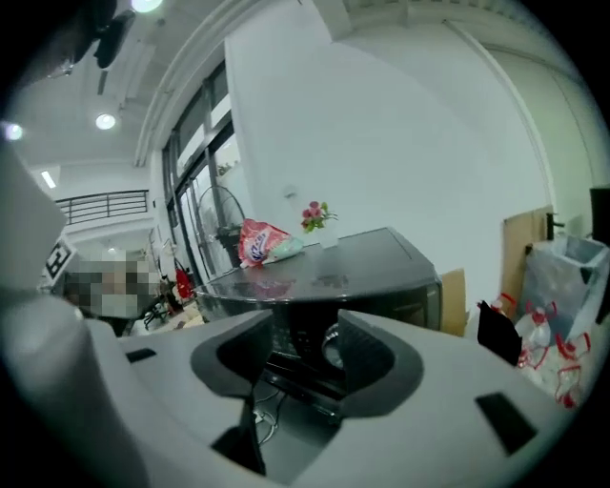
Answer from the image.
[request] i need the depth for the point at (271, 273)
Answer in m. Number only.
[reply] 0.355
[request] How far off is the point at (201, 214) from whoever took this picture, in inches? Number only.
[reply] 83.9
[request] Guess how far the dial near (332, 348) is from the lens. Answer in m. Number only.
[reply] 0.135
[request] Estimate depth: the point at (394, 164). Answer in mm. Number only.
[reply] 675
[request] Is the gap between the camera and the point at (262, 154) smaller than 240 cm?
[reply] Yep.
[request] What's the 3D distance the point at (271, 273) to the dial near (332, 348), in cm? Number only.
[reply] 25.0
